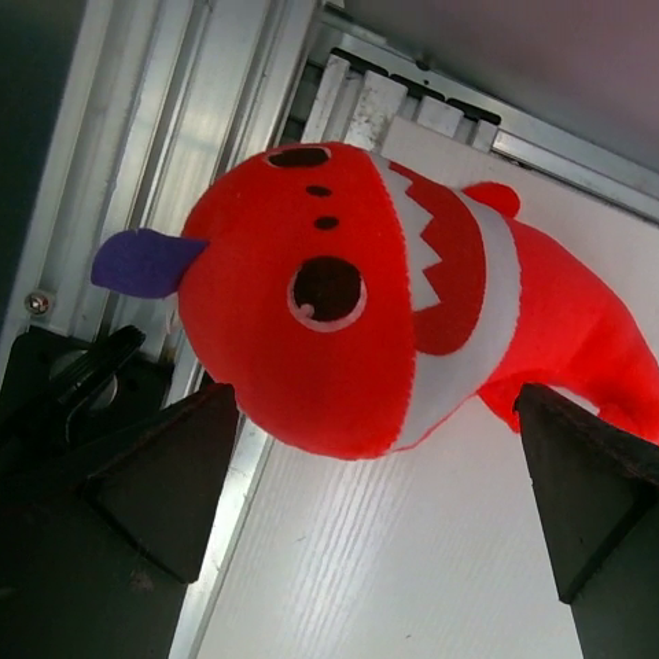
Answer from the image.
If a bug swapped left and right in a detector, which object would it wrongly call the left one, the fish @ [361, 295] or the purple fin @ [144, 261]?
Answer:
the fish
Dragging a cursor across the photo from the left edge to the right edge, which would it pass first, the fish @ [361, 295] or the purple fin @ [144, 261]?
Answer:
the purple fin
